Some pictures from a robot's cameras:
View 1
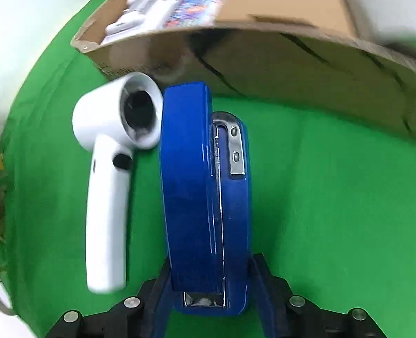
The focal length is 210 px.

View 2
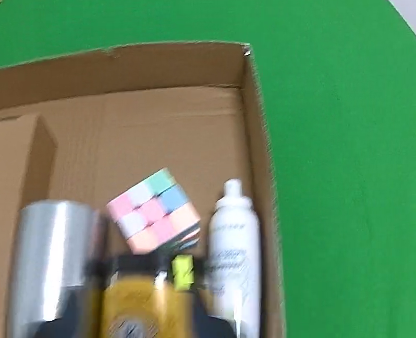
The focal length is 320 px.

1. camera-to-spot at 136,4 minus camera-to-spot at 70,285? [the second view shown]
About 0.368 m
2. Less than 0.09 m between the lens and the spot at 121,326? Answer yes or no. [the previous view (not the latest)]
Yes
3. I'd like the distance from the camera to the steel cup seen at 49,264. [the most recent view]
About 0.239 m
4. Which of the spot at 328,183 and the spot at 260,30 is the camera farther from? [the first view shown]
The spot at 328,183
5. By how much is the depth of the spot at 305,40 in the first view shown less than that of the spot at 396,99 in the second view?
0.397 m
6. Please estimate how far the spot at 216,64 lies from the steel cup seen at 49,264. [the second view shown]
About 0.325 m
